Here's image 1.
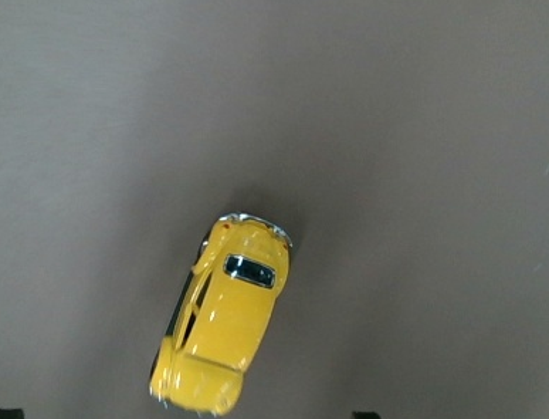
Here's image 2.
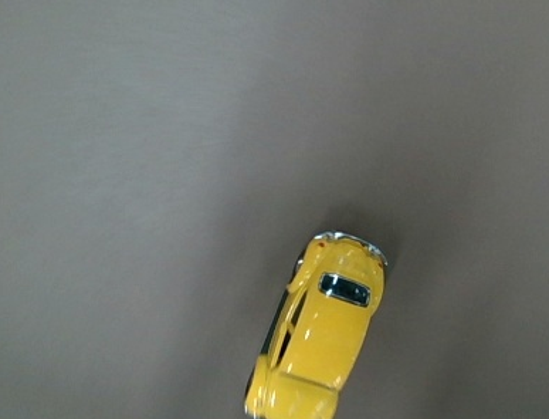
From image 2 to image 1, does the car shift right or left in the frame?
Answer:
Left.
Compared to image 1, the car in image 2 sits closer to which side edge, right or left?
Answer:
Right.
